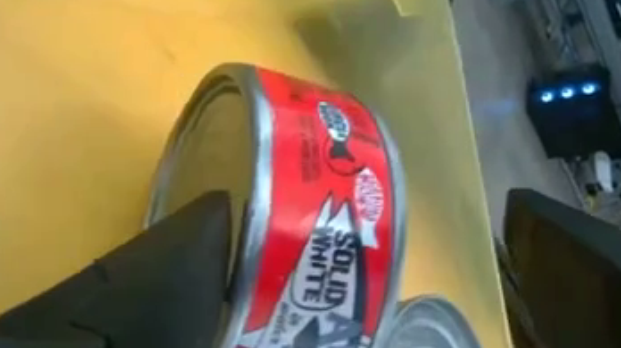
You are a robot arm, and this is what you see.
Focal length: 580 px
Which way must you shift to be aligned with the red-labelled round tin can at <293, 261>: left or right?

left

